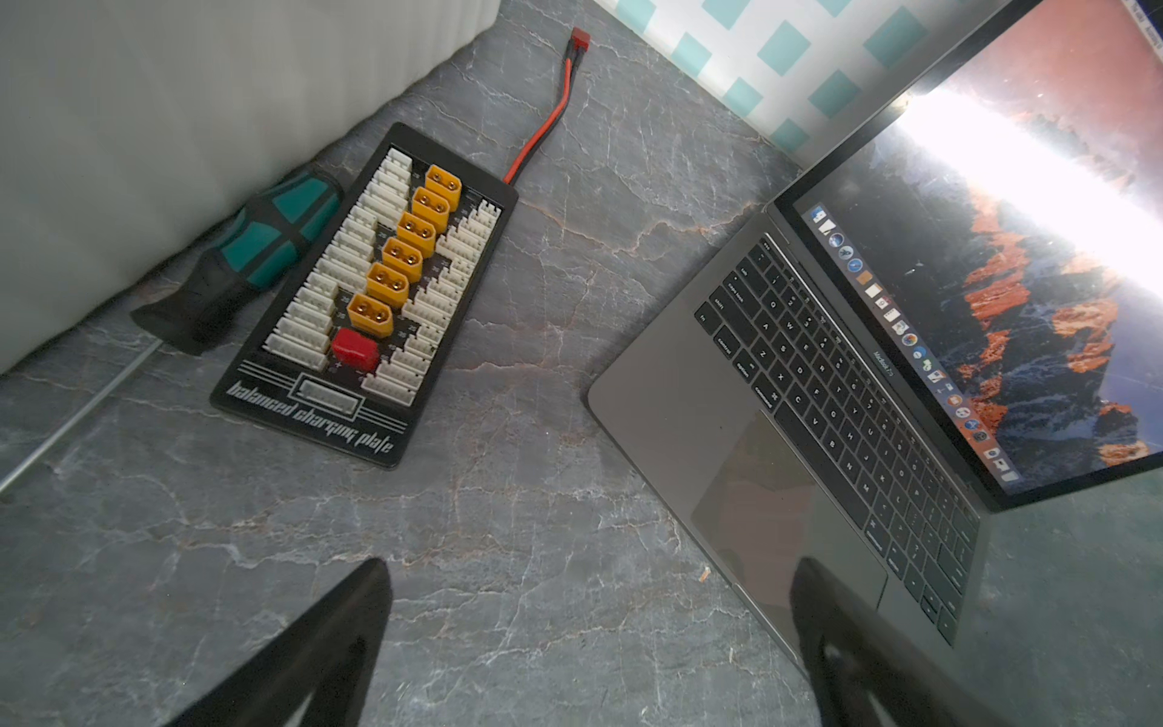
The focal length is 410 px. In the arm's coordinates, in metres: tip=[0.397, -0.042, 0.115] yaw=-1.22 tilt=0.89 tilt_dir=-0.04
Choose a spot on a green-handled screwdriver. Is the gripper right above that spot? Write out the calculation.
Green-handled screwdriver: at (276, 225)
Going straight down, the gripper lands at: (490, 546)
Offset right in the picture ~ -0.098 m
Offset up in the picture ~ 0.114 m
Picture right, in the arm's axes = (cos(yaw), sin(yaw)) = (cos(-1.22), sin(-1.22)) = (0.344, -0.939)
Picture up, in the arm's axes = (-sin(yaw), cos(yaw)) = (0.939, 0.344)
Move = offset right * picture right + offset up * picture up = -0.098 * (0.344, -0.939) + 0.114 * (0.939, 0.344) = (0.073, 0.131) m
Goal = tip + move = (0.397, -0.042) + (0.073, 0.131) = (0.470, 0.089) m
Distance to move = sqrt(0.073**2 + 0.131**2) = 0.150 m
Lined up (within 0.02 m)? 0.150 >= 0.02, so no
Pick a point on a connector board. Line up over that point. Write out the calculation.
Connector board: at (337, 365)
Going straight down, the gripper lands at: (490, 546)
Offset right in the picture ~ -0.070 m
Offset up in the picture ~ 0.066 m
Picture right, in the arm's axes = (cos(yaw), sin(yaw)) = (cos(-1.22), sin(-1.22)) = (0.344, -0.939)
Picture up, in the arm's axes = (-sin(yaw), cos(yaw)) = (0.939, 0.344)
Move = offset right * picture right + offset up * picture up = -0.070 * (0.344, -0.939) + 0.066 * (0.939, 0.344) = (0.038, 0.088) m
Goal = tip + move = (0.397, -0.042) + (0.038, 0.088) = (0.435, 0.046) m
Distance to move = sqrt(0.038**2 + 0.088**2) = 0.096 m
Lined up before moving (within 0.02 m)? 0.096 >= 0.02, so no
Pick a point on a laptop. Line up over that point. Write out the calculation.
Laptop: at (898, 372)
Going straight down, the gripper lands at: (490, 546)
Offset right in the picture ~ 0.303 m
Offset up in the picture ~ 0.106 m
Picture right, in the arm's axes = (cos(yaw), sin(yaw)) = (cos(-1.22), sin(-1.22)) = (0.344, -0.939)
Picture up, in the arm's axes = (-sin(yaw), cos(yaw)) = (0.939, 0.344)
Move = offset right * picture right + offset up * picture up = 0.303 * (0.344, -0.939) + 0.106 * (0.939, 0.344) = (0.204, -0.248) m
Goal = tip + move = (0.397, -0.042) + (0.204, -0.248) = (0.601, -0.290) m
Distance to move = sqrt(0.204**2 + (-0.248)**2) = 0.321 m
Lined up before moving (within 0.02 m)? 0.321 >= 0.02, so no
